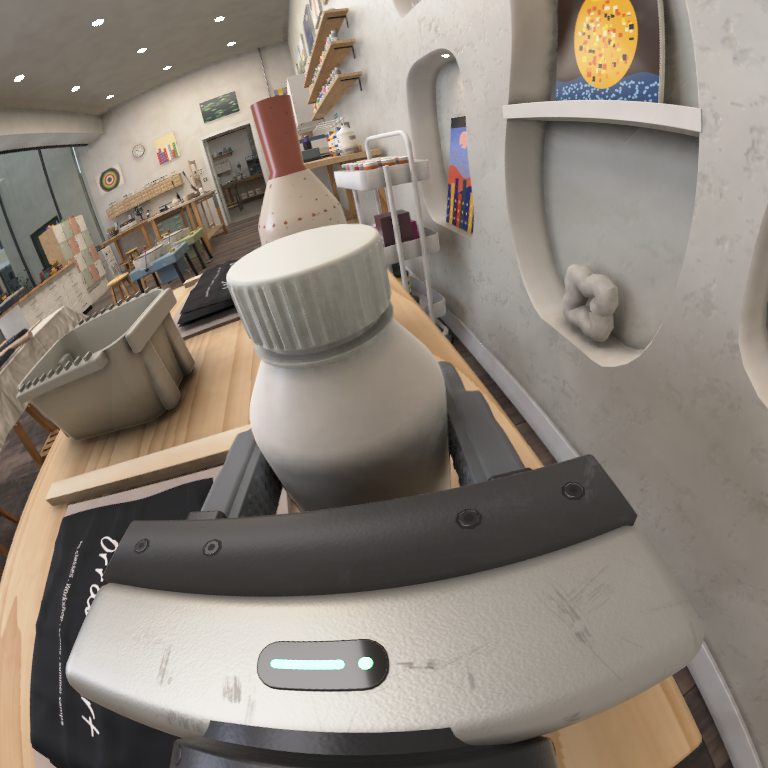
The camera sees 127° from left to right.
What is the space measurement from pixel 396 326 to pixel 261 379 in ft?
0.13

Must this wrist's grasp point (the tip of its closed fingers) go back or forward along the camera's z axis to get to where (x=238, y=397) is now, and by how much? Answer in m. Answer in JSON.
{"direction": "forward", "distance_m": 0.143}

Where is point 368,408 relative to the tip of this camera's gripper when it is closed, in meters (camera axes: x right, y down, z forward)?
(0.007, 0.000, -0.069)

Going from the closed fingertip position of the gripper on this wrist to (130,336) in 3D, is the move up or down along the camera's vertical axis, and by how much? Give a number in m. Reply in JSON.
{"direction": "up", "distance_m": 0.045}

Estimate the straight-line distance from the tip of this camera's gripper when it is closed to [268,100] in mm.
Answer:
225

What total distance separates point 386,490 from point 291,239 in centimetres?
7.5

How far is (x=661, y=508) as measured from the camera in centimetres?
57.9

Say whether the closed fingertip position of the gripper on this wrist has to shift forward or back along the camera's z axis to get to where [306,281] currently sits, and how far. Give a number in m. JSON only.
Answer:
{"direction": "back", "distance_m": 0.086}

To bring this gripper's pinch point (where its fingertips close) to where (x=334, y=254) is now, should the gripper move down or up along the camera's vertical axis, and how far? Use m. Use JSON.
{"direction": "up", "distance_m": 0.033}

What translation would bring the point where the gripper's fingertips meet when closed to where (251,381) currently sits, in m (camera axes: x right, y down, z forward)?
(-0.114, -0.008, 0.158)

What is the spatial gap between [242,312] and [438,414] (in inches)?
2.30

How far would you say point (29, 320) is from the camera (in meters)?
2.76

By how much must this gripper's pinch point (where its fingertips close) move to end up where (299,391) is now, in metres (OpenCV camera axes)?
(-0.010, -0.004, -0.069)

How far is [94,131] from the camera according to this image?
3954 mm

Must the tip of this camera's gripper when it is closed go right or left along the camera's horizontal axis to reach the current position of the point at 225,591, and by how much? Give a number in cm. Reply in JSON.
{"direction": "left", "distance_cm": 1.7}

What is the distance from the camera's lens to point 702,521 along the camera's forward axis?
0.45 m

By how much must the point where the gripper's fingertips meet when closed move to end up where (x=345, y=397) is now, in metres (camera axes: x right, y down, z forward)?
(0.001, -0.003, -0.070)

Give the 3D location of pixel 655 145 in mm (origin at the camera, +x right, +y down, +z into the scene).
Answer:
(561, -493, 436)

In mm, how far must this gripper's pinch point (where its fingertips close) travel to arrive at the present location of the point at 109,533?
188

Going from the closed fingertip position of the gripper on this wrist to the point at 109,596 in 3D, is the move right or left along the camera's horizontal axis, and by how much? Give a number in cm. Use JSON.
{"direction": "left", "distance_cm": 4.5}
